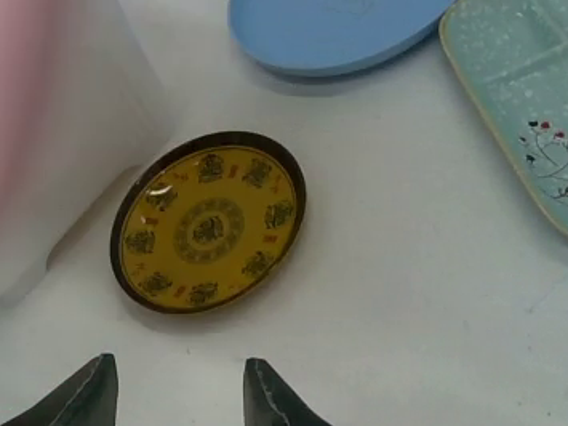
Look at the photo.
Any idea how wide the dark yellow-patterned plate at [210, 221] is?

150 millimeters

